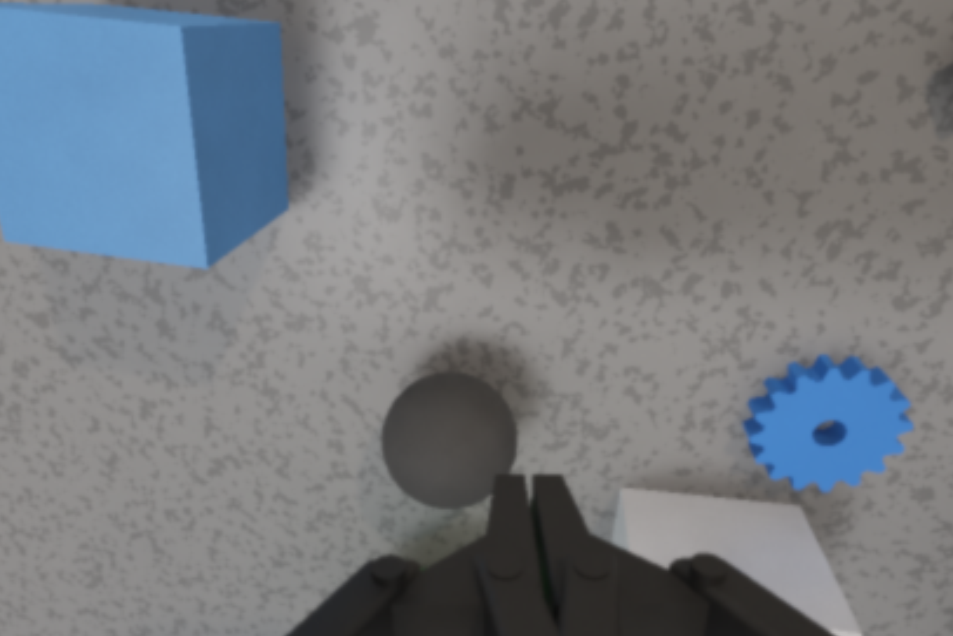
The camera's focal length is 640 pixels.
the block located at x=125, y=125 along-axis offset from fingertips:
0.04 metres
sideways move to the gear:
0.10 metres right
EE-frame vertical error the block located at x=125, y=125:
0.06 metres up
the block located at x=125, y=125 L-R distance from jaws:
0.08 metres left
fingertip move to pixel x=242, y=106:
0.06 metres left; 0.06 metres up; 0.06 metres forward
